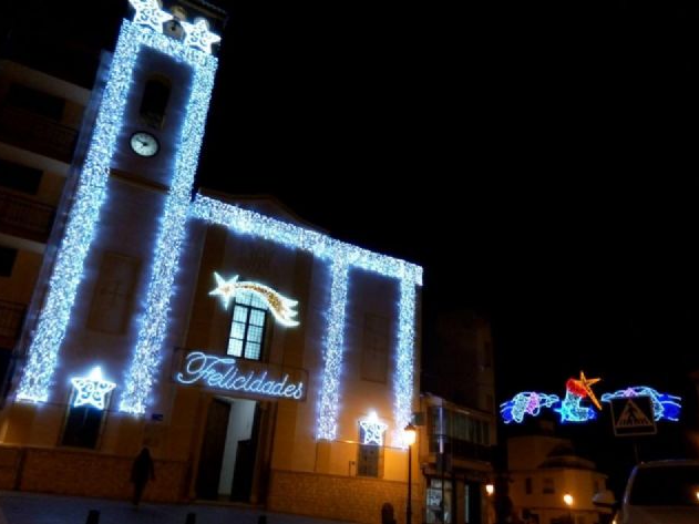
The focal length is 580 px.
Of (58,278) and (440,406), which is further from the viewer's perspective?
(440,406)

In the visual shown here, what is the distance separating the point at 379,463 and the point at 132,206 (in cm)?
1364

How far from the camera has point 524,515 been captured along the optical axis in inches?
1400

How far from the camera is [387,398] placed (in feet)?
80.1

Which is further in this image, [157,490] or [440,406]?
[440,406]

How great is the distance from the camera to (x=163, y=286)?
2021 cm

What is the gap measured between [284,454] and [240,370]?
3.47 m

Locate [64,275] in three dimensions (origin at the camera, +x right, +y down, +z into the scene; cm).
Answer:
(-908, 43, 1857)

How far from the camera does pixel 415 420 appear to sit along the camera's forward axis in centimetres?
2331

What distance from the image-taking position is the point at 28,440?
1688cm

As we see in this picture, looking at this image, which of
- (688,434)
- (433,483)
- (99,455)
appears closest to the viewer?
(99,455)

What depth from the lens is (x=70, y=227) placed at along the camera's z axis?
19.1m

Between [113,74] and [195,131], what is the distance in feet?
11.5

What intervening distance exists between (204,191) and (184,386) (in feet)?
24.6

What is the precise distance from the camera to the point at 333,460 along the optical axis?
72.9ft

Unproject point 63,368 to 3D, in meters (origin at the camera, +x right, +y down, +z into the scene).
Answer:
(-8.77, 3.26, 17.87)

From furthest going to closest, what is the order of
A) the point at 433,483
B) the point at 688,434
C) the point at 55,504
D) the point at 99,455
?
the point at 688,434
the point at 433,483
the point at 99,455
the point at 55,504

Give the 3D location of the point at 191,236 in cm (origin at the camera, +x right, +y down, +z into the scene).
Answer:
(-586, -94, 2156)

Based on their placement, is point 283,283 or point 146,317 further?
point 283,283

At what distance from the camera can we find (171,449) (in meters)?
19.0

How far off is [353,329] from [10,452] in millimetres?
13005

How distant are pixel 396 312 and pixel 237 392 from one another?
27.4ft

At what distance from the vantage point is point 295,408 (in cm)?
2197
